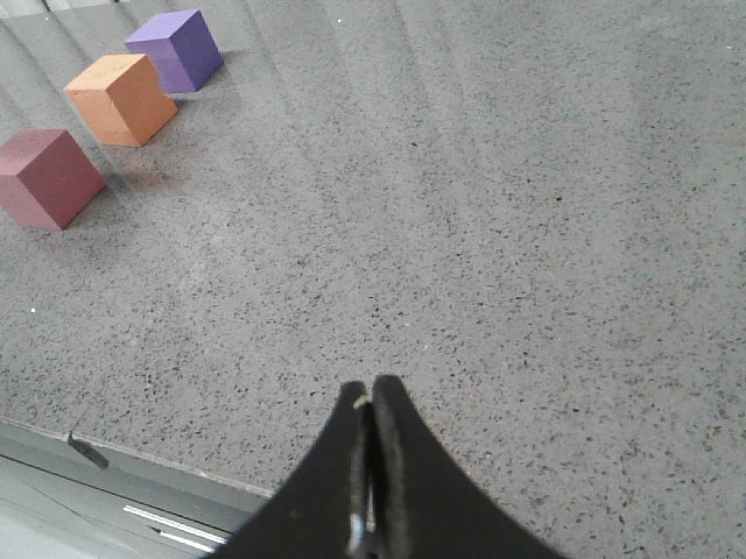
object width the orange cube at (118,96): 82mm
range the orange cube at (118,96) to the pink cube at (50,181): 104mm
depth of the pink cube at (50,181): 466mm
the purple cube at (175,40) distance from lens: 568mm
